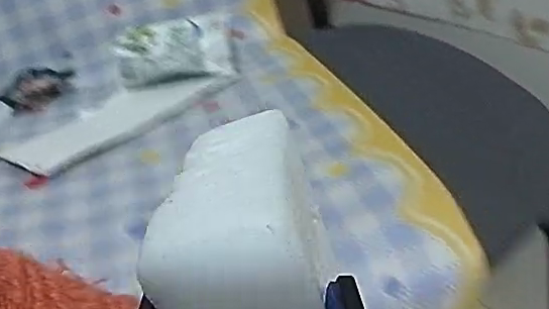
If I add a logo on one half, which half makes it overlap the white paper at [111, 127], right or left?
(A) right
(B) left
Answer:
B
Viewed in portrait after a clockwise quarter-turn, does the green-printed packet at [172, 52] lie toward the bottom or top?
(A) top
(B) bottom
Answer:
A
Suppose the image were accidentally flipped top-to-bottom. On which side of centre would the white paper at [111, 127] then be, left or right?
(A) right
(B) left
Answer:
B
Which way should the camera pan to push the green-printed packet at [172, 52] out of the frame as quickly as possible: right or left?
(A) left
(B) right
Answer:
B
